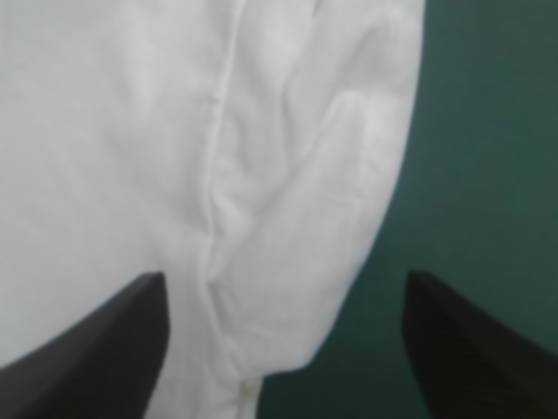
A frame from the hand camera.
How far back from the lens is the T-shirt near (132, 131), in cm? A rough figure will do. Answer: Approximately 22 cm.
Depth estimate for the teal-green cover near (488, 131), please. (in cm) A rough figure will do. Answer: Approximately 21 cm.
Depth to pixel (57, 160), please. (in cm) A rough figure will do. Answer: Approximately 22 cm.
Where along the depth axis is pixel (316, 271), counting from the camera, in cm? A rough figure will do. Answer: Approximately 22 cm.
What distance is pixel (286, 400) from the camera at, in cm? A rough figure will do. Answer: Approximately 22 cm.
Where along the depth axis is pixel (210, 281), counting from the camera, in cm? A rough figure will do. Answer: Approximately 22 cm.
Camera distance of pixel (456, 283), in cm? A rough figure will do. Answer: Approximately 21 cm.
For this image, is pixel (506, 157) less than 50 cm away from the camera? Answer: Yes.
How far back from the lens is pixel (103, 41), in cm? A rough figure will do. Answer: Approximately 22 cm.
